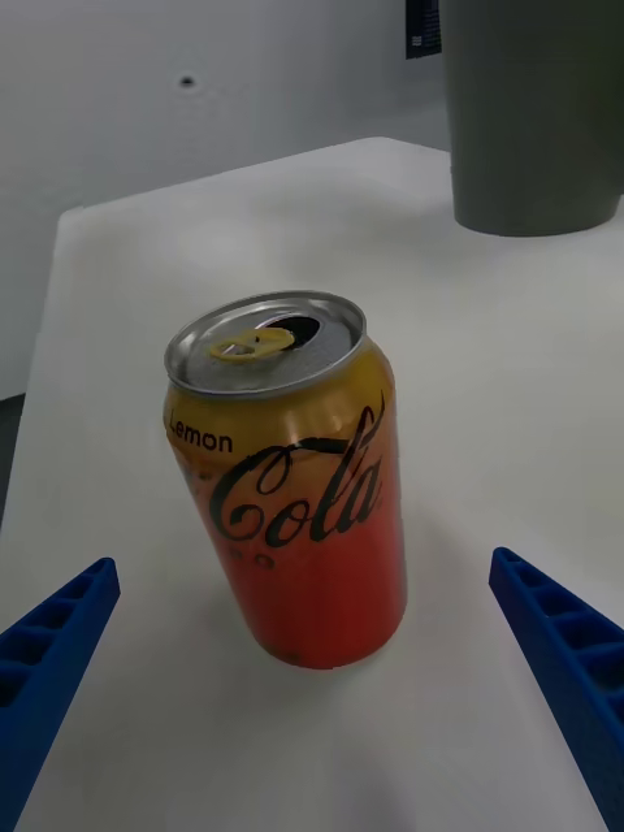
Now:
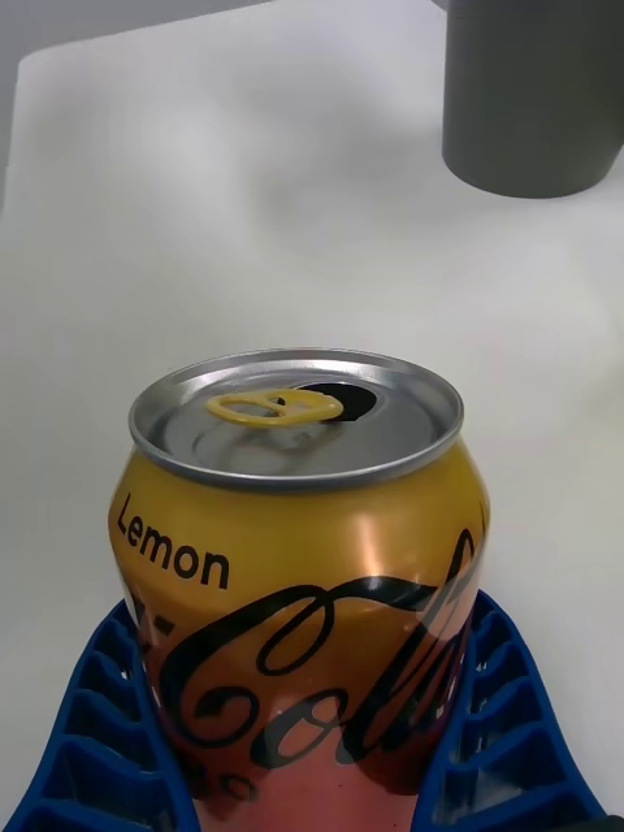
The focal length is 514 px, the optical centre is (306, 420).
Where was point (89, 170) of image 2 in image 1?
[124, 266]
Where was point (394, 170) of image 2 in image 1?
[414, 234]
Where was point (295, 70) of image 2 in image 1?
[304, 189]
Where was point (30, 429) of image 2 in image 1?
[74, 458]
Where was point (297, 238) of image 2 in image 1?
[335, 286]
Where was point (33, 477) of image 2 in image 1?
[78, 500]
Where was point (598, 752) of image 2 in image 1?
out of view
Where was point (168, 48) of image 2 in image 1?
[188, 191]
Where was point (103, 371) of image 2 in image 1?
[152, 401]
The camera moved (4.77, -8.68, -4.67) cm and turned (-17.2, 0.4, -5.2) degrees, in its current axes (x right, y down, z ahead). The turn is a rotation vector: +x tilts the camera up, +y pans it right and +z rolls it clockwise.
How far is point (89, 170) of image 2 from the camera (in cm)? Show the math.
In image 1: (124, 266)
Lens distortion: small
Without the rotation = (124, 266) rotated by (17.2, -0.4, 5.2) degrees = (115, 54)
Shift in y = 54 - 170 = -116 px
Pixels from centre = 54 - 420 = -366 px
Depth = (focal length * move down - pixels from centre * move ahead) / shift = (514 * (-8.68) - (-366) * (-4.67)) / (-116) = (-4461.52 - 1709.22) / (-116) = -6170.74 / (-116) = 53.2 cm
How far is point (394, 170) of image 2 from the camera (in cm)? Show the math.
In image 1: (414, 234)
Lens distortion: small
Without the rotation = (414, 234) rotated by (17.2, -0.4, 5.2) degrees = (456, 46)
Shift in y = 46 - 170 = -124 px
Pixels from centre = 46 - 420 = -374 px
Depth = (focal length * move down - pixels from centre * move ahead) / shift = (514 * (-8.68) - (-374) * (-4.67)) / (-124) = (-4461.52 - 1746.58) / (-124) = -6208.1 / (-124) = 50.1 cm
